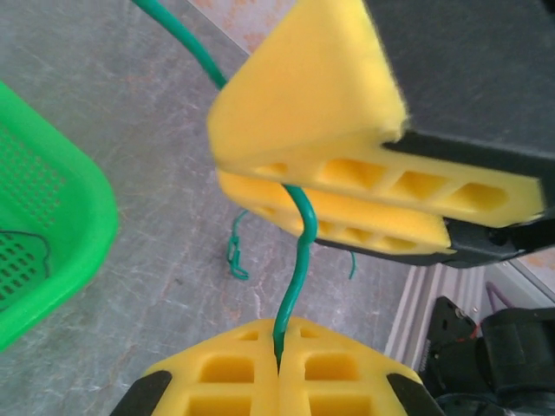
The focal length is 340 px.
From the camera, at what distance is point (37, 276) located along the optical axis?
26.5 centimetres

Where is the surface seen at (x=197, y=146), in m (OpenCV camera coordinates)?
(-0.091, -0.074, 0.410)

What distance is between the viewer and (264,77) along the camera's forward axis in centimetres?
6.2

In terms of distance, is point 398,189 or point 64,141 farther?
point 64,141

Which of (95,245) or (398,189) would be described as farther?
(95,245)

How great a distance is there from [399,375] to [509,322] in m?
0.342

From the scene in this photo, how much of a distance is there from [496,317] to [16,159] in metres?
0.441

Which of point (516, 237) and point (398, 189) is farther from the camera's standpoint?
point (516, 237)

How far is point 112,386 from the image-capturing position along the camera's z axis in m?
0.256

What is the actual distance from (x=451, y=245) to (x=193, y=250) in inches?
11.31

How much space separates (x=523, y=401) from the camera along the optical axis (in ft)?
0.977

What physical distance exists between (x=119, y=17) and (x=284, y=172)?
509 millimetres

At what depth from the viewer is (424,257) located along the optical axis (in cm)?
9.6

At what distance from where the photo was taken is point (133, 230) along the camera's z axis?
0.323 meters

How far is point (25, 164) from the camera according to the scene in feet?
0.792

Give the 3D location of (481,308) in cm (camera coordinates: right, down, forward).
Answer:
(31.4, 15.1, 50.9)

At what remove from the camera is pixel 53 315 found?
26.1cm
